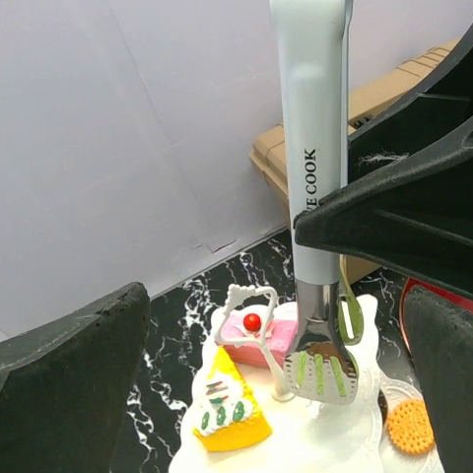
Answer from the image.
Would a robot that believes the round orange biscuit is further left than the pink cake in this view be mistaken?

yes

A vertical line sweeps across the photo from right to left. Which does it reach last, the pink cake or the round orange biscuit?

the pink cake

